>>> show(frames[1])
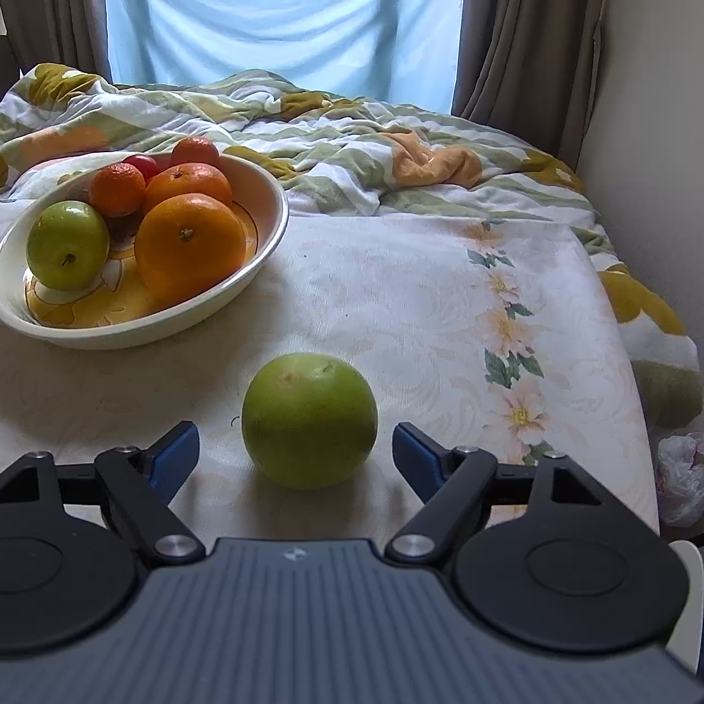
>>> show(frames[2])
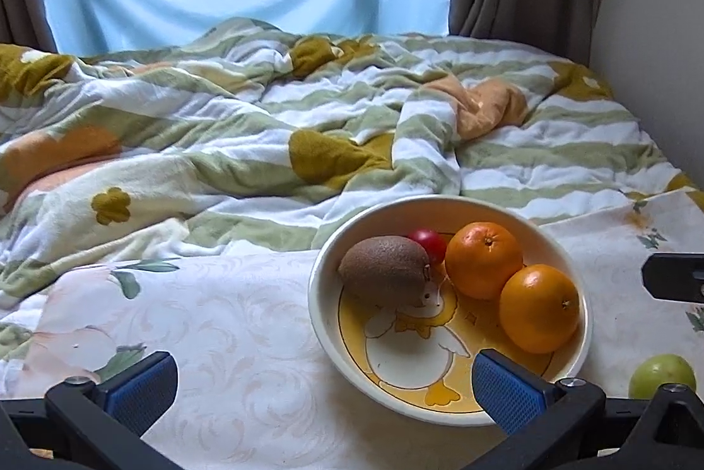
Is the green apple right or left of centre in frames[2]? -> right
